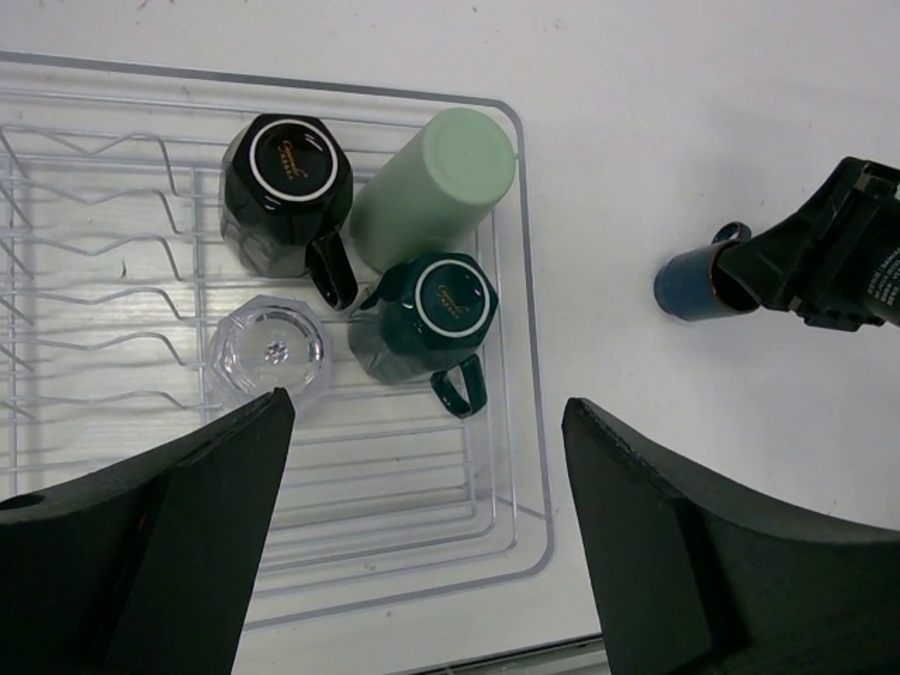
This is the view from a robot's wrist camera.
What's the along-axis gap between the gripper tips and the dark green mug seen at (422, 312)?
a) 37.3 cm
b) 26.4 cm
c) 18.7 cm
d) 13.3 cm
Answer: d
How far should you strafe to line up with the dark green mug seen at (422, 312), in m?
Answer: 0.010 m to the left
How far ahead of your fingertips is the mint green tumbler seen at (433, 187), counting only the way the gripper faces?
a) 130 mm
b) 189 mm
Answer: b
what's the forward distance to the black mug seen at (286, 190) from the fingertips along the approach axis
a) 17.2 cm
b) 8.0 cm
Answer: a
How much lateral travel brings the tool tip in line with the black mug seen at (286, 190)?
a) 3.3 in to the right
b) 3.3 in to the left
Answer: b
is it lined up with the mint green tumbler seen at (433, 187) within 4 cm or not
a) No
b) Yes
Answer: a
